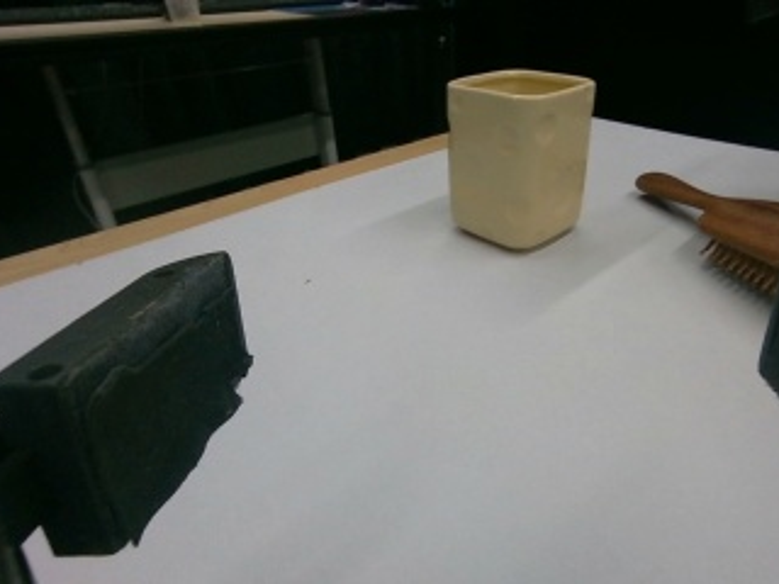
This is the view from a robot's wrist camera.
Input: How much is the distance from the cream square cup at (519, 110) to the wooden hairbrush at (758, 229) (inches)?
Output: 6.5 inches
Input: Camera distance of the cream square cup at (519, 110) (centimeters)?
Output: 32.5 centimeters
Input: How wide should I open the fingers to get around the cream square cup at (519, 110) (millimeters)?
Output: 97 millimeters
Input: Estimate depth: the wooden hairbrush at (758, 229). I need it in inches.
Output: 12.9 inches
